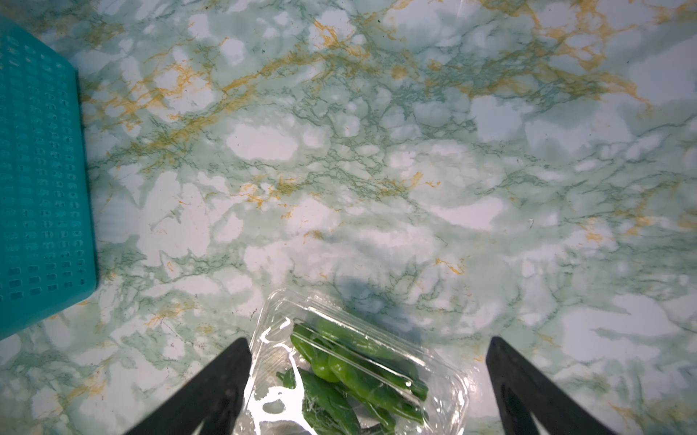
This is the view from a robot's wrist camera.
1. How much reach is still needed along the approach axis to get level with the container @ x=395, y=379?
approx. 0.070 m
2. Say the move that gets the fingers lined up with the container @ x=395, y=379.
right 0.030 m, down 0.133 m
